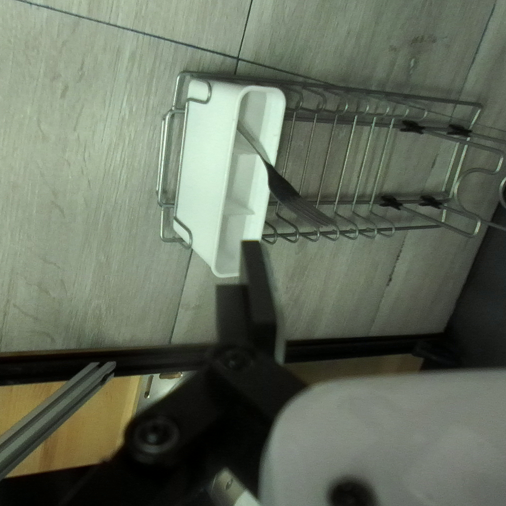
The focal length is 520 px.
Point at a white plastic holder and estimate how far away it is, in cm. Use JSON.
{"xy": [209, 181], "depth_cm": 42.3}
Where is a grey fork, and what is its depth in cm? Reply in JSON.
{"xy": [296, 197], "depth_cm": 40.5}
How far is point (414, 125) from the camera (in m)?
0.592
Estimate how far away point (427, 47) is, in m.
0.563
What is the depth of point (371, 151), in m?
0.587
